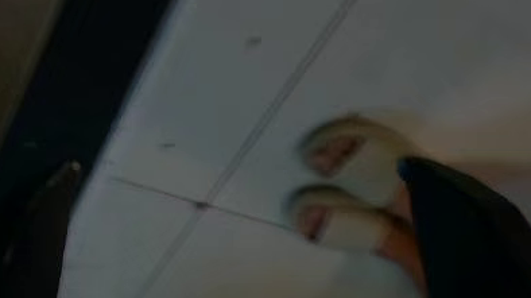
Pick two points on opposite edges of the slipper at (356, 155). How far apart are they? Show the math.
Real size: about 11.0 cm
Endpoints: (339, 186), (377, 122)
Size in pixels = sqrt((377 - 339)^2 + (186 - 122)^2) = 74 px
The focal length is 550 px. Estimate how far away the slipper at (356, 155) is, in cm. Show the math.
Distance = focal length * real size / size in pixels = 550 * 11.0 / 74 = 81.8 cm
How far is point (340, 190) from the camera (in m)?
0.828
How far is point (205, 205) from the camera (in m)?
0.849
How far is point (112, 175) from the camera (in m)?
0.791
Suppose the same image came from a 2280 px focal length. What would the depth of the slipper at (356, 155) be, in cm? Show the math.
Distance = focal length * real size / size in pixels = 2280 * 11.0 / 74 = 338.9 cm
